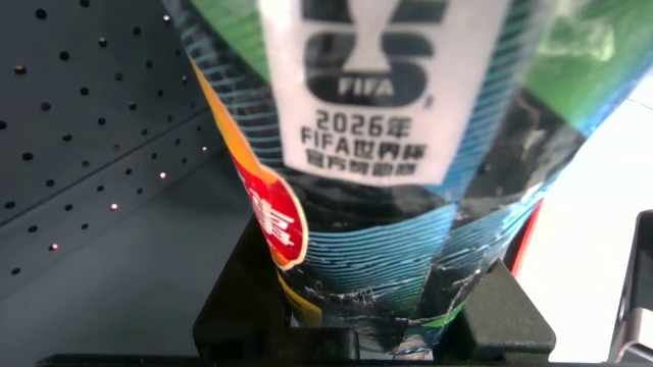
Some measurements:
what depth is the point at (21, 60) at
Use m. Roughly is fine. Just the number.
0.19
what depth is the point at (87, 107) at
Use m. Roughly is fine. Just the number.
0.23
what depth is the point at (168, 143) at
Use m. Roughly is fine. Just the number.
0.30
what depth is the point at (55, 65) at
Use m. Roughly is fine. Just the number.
0.21
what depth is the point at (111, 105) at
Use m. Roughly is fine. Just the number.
0.24
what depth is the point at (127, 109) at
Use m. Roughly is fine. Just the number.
0.25
